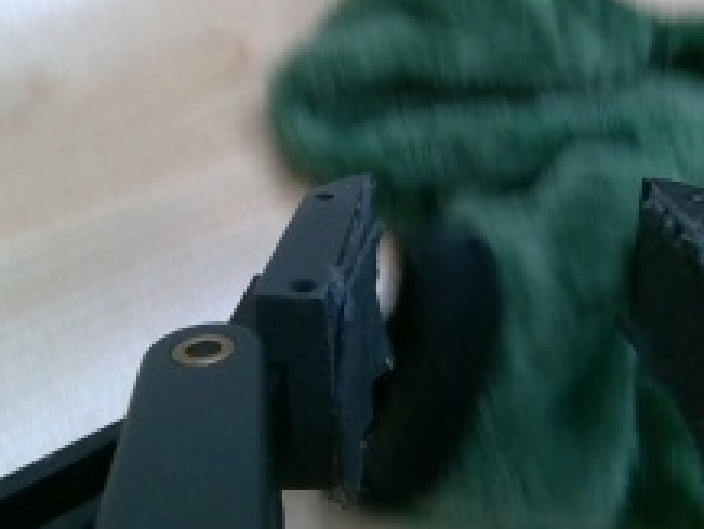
Question: Of the two, the spot at pixel column 553, row 446 and the spot at pixel column 553, row 66, which is closest to the camera?
(1) the spot at pixel column 553, row 66
(2) the spot at pixel column 553, row 446
Answer: 2

Question: In terms of distance from the camera, by what margin does the spot at pixel column 472, row 40 exceed the spot at pixel column 520, row 339?
(1) 5 millimetres
(2) 42 millimetres
(3) 20 millimetres
(4) 10 millimetres
Answer: 2

Question: What depth does the camera see the spot at pixel column 37, row 254 at?
(1) 69 millimetres
(2) 128 millimetres
Answer: 2

